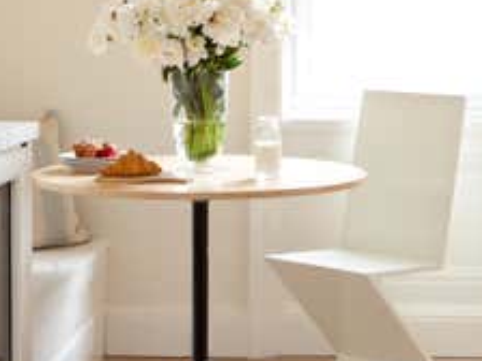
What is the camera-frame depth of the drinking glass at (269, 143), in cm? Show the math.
Edge pixels: (267, 115), (267, 178)
Real span across the view ≈ 18.1 cm
Span in the image = 178 - 115 = 63 px
Focal length ≈ 1310 px
Distance = focal length × real span / span in the image = 1310 × 18.1 / 63 = 376.4 cm
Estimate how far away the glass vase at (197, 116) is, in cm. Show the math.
Edge pixels: (197, 69), (197, 164)
Real span across the view ≈ 27.1 cm
Span in the image = 164 - 69 = 95 px
Distance = focal length × real span / span in the image = 1310 × 27.1 / 95 = 373.7 cm
